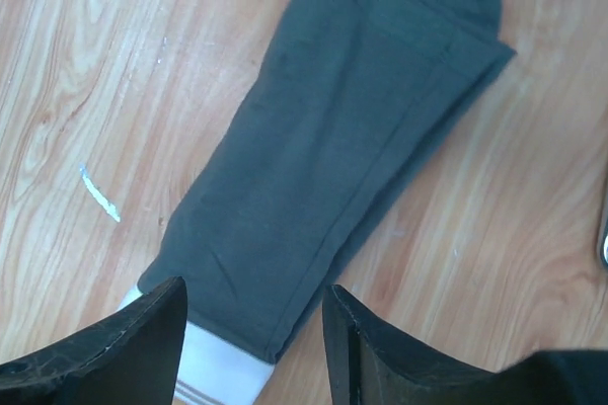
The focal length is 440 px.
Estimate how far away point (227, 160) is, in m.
0.204
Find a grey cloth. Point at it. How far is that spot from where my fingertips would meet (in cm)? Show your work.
Where the fingertips would meet: at (252, 293), depth ≈ 14.9 cm
Grey cloth: at (380, 66), depth ≈ 19.9 cm
Forward = object depth − fingertip depth = 19.9 − 14.9 = 5.0 cm
Right of the fingertips ≈ 5.7 cm
Down from the fingertips ≈ -9.8 cm
Straight-line distance = √(forward² + right² + down²) = √(5.0² + 5.7² + (-9.8)²) = 12.4 cm
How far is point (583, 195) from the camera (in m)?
0.228
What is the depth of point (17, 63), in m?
0.212
